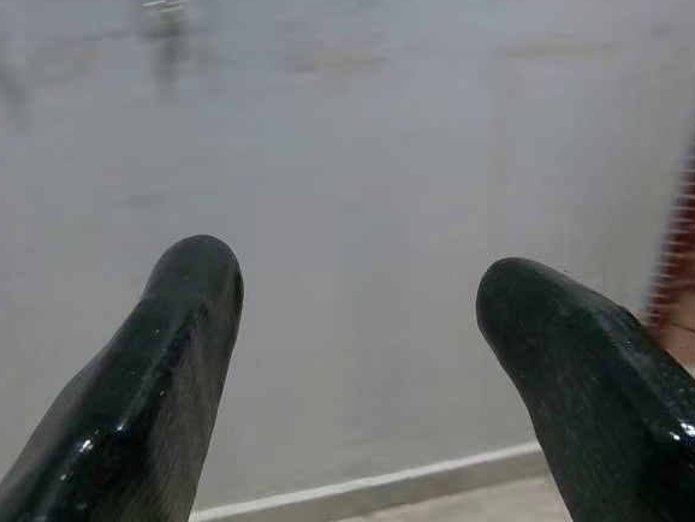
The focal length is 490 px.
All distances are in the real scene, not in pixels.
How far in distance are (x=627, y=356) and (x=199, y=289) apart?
6.2cm

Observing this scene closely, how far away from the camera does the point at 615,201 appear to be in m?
0.806

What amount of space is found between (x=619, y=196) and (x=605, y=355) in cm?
84.9

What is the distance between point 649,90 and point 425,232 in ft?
1.381

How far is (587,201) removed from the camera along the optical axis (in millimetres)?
793

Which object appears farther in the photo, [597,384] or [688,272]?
[688,272]

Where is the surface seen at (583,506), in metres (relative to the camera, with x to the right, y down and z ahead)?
(0.034, 0.035, 0.071)

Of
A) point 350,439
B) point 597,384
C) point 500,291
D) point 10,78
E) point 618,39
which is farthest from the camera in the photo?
point 350,439

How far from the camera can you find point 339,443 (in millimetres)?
860

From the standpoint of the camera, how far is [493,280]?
10.3 cm

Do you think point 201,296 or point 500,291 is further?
point 500,291

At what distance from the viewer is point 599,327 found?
0.073m

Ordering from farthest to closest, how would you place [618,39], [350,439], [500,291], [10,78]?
[350,439]
[618,39]
[10,78]
[500,291]

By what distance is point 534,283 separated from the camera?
0.091m

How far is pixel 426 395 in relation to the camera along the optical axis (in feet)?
2.819

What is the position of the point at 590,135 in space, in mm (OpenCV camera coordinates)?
(376, -194, 764)

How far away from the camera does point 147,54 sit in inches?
20.61

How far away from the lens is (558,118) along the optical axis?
74.4cm

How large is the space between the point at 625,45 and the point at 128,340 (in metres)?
0.885

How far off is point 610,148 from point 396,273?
393mm

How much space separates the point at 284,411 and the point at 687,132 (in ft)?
2.584

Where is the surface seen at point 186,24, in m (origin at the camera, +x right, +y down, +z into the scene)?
(-0.173, -0.255, 0.521)
